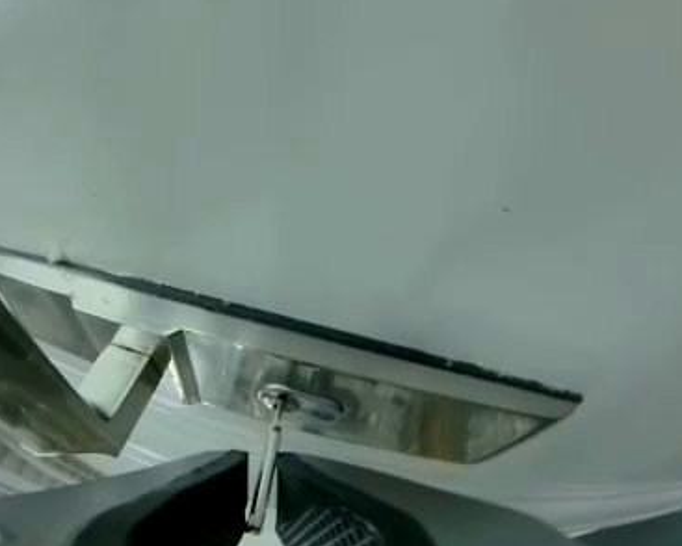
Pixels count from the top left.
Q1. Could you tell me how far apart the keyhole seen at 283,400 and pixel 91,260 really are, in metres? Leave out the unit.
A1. 0.093

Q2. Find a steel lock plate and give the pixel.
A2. 446,418

